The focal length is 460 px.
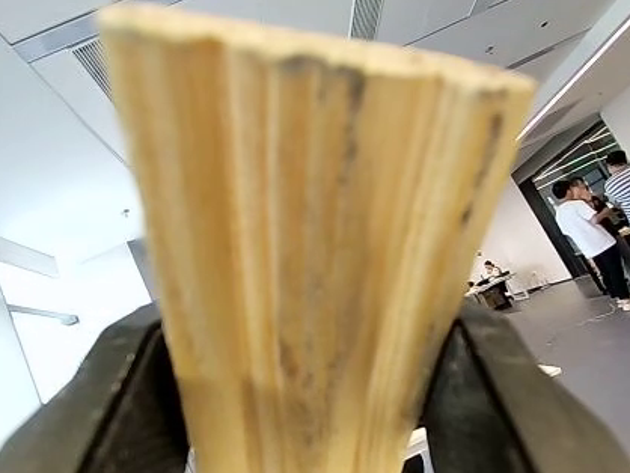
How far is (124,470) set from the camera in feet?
0.192

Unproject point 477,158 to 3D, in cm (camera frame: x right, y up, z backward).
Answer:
(2.2, 1.0, -6.1)

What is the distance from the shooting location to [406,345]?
2.68 inches

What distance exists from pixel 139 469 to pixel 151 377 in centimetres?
1.2

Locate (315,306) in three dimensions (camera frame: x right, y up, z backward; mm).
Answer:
(0, -10, -63)

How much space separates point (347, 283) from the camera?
0.062m

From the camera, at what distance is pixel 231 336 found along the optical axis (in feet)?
0.211

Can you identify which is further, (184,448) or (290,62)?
(184,448)

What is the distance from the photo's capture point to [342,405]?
0.230 ft

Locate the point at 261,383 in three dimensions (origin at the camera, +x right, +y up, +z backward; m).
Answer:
(-0.008, -0.022, -0.067)

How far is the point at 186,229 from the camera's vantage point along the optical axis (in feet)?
0.201

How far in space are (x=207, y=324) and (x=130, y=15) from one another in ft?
0.132

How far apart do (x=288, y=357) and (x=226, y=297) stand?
0.041ft

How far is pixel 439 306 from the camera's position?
0.068 metres

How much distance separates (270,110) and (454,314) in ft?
0.138

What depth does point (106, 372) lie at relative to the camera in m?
0.064

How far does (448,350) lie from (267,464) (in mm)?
35

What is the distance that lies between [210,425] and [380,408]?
0.027m

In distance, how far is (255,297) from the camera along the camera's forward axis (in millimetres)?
62
